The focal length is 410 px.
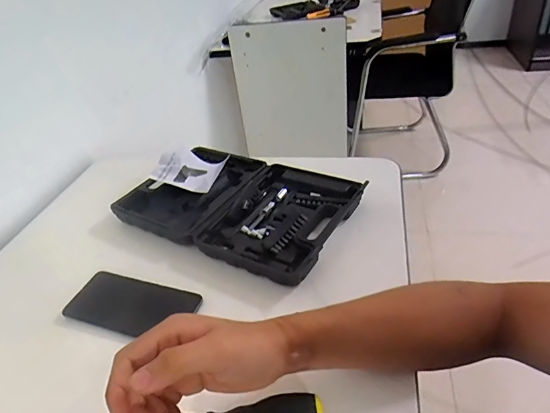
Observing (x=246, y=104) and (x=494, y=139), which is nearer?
(x=246, y=104)

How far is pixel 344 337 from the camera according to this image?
1.171 ft

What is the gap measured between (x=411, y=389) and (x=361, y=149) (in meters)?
2.082

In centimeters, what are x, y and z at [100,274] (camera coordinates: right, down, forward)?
(-23.2, 9.0, 54.1)

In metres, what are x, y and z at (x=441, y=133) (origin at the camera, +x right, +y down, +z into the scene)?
(0.724, -0.319, 1.772)

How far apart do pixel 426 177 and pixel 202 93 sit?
1.131 metres

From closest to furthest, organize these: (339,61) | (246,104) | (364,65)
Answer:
(339,61)
(246,104)
(364,65)

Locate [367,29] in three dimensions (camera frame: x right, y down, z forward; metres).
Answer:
(0.310, -0.591, 1.360)

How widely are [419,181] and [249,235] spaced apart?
1544 millimetres

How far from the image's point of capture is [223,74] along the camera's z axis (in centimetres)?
139.4

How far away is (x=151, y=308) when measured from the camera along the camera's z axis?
49.7cm

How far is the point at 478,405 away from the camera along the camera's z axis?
3.308ft

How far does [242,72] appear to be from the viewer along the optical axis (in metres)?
1.381

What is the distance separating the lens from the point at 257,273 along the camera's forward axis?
518 mm

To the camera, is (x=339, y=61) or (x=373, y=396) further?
(x=339, y=61)

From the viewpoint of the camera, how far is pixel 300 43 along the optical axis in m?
1.275

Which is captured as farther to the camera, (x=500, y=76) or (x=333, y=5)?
(x=500, y=76)

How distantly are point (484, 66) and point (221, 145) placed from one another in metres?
1.487

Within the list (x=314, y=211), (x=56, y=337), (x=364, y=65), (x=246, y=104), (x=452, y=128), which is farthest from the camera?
(x=452, y=128)

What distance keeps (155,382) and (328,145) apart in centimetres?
129.0

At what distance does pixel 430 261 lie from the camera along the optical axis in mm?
1423

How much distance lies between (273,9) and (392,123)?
945mm

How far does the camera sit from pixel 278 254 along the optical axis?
535mm
